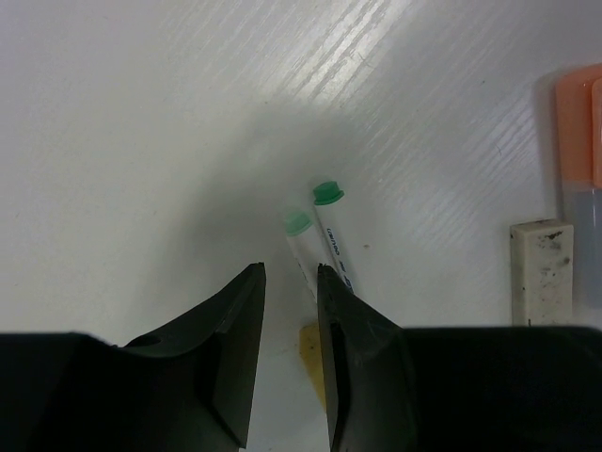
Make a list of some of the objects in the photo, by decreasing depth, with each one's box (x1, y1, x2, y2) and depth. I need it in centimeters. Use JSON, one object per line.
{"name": "white marker", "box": [284, 212, 334, 300], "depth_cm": 15.9}
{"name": "white eraser block", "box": [511, 219, 574, 326], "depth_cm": 15.1}
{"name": "white marker", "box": [313, 181, 362, 298], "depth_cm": 15.0}
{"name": "orange and clear container", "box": [556, 64, 602, 327], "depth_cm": 13.5}

